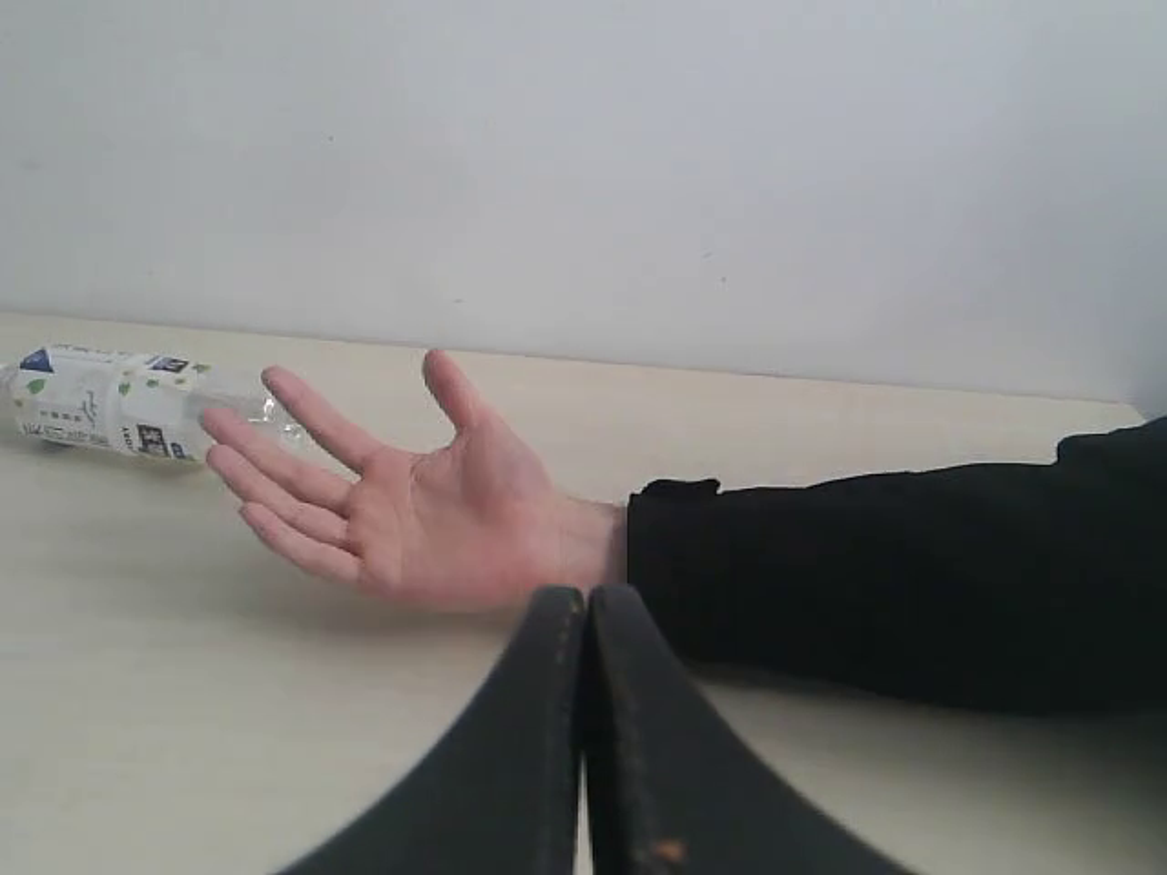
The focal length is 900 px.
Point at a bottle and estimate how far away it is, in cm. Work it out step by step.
Pixel: (119, 401)
Edges: (150, 458), (161, 355)
Apparent size = √((161 - 150)² + (458 - 355)²) = 104 px
Real size ≈ 6.5 cm
Distance = focal length · real size / apparent size = 900 · 6.5 / 104 = 56.2 cm
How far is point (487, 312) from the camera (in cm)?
71.8
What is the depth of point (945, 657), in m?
0.35
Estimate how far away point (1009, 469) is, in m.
0.38
